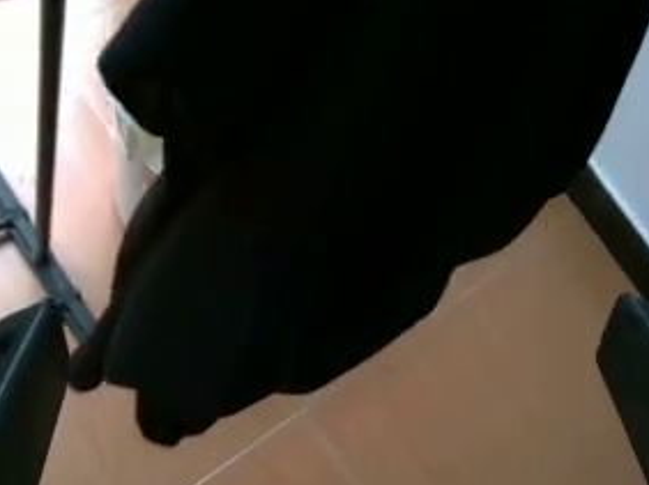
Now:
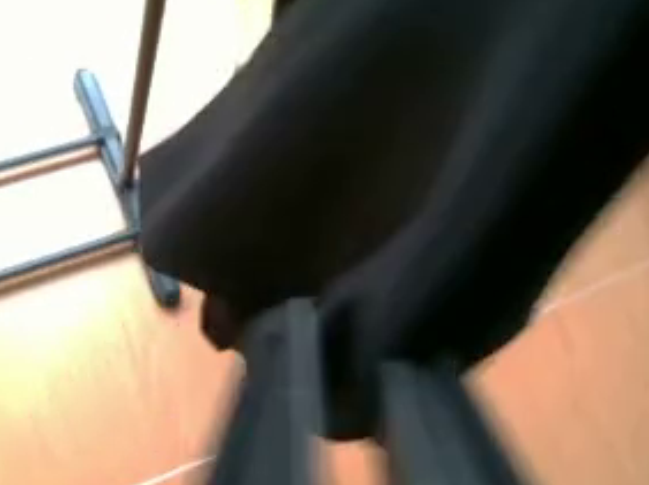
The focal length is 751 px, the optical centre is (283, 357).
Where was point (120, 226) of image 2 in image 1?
[43, 298]
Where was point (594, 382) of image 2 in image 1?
[509, 362]
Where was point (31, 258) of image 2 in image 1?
out of view
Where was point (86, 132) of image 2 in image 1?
out of view
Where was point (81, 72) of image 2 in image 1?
out of view
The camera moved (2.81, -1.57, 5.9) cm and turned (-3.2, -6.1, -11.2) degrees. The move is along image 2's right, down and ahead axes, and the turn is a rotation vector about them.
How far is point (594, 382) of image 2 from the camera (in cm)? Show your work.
Match in image 1: (509, 362)
Lens distortion: small
Without the rotation = (509, 362) rotated by (3.2, 6.1, 11.2) degrees = (597, 373)
Shift in y = 373 − 382 = -9 px, too small to triangulate
Depth ≈ 131.5 cm
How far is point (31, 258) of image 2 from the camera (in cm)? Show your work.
Match in image 1: out of view, so can't triangulate
Depth ≈ 110.3 cm
